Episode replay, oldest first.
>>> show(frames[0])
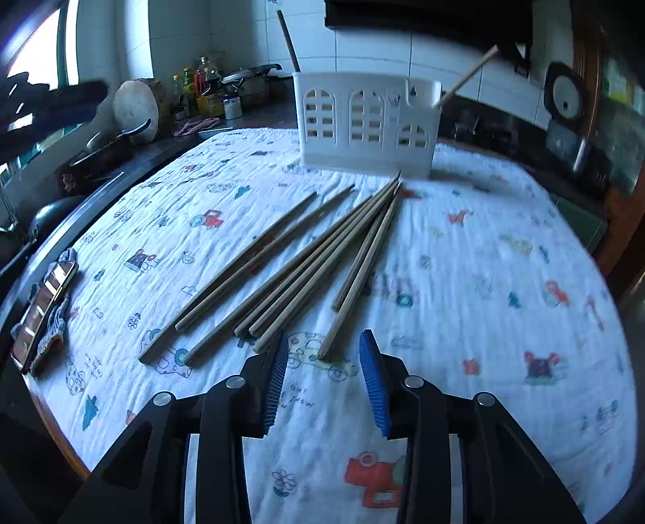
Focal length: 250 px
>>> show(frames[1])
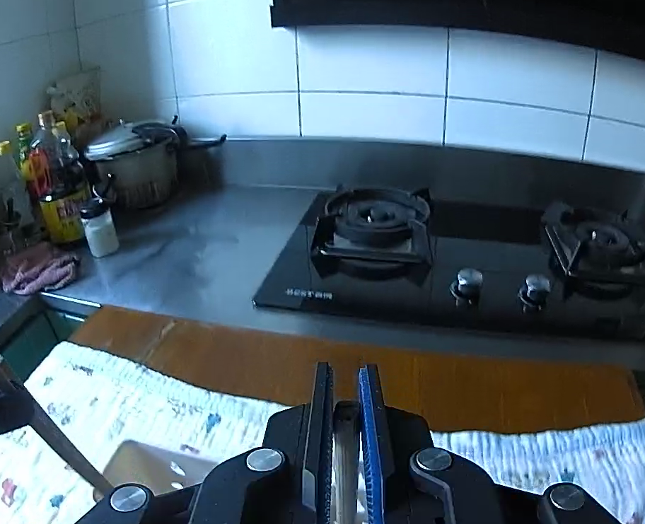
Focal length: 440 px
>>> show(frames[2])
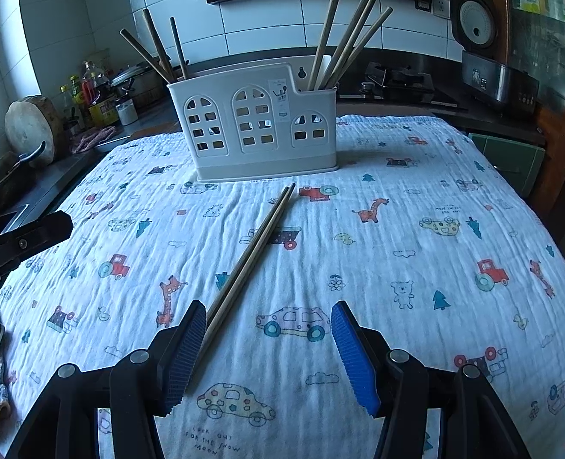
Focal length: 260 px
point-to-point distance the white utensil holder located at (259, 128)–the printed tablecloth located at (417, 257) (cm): 21.8
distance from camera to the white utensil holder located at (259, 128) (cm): 29.1
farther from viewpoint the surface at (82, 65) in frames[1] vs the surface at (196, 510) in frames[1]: surface at (82, 65) in frames[1]
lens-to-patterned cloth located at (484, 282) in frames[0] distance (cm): 17.9
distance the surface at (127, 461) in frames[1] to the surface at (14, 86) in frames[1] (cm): 101.1
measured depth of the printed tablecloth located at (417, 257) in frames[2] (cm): 21.4
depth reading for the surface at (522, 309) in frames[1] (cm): 60.6
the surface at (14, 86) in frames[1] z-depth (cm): 80.3
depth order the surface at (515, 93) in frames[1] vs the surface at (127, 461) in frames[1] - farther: surface at (515, 93) in frames[1]
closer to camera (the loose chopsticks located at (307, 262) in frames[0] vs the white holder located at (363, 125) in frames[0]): loose chopsticks
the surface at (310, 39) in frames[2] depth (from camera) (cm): 88.2
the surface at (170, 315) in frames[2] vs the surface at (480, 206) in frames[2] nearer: surface at (170, 315) in frames[2]
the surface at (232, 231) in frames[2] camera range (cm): 26.1
